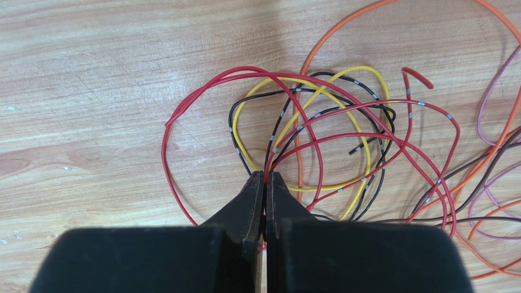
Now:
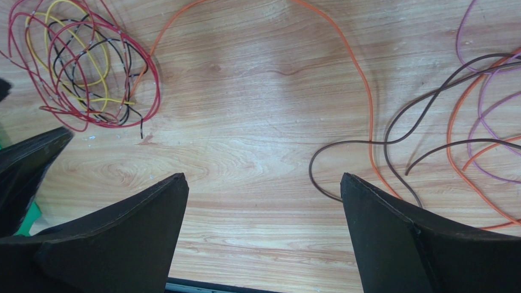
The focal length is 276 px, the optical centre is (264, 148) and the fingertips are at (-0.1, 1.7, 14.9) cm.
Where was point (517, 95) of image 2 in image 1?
out of view
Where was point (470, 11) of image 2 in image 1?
[493, 85]
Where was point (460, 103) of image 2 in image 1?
[472, 173]
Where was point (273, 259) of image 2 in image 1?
out of view
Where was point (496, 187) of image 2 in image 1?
[488, 244]
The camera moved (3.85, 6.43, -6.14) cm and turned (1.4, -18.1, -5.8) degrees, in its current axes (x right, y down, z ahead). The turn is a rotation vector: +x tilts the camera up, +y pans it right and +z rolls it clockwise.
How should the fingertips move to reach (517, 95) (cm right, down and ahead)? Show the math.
In image 1: out of view, so can't triangulate
Estimated depth: about 17.0 cm
Right of the camera: about 15.8 cm
Down from the camera: about -3.3 cm
From the fingertips = (right, down, depth) - fingertips = (15.8, -3.3, 17.0) - (-0.1, 1.7, 14.9) = (15.9, -5.0, 2.1) cm
Between the fingers? no
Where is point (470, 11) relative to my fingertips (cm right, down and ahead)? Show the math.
In image 1: (493, 85)
Lens distortion: small
With the camera's turn undone = (493, 85) rotated by (-1.4, 18.1, 5.8) degrees = (708, 105)
Shift in x = 708 - 470 = 238 px
Pixels from centre = 708 - 264 = 444 px
Depth = (focal length * move right - pixels from centre * move ahead) / shift = (276 * 3.85 - 444 * (-6.14)) / 238 = (1062.6 - (-2726.16)) / 238 = 3788.76 / 238 = 15.9 cm
Right of the camera: about 12.1 cm
Down from the camera: about -8.0 cm
From the fingertips = (right, down, depth) - fingertips = (12.1, -8.0, 15.9) - (-0.1, 1.7, 14.9) = (12.2, -9.7, 1.0) cm
Between the fingers? no
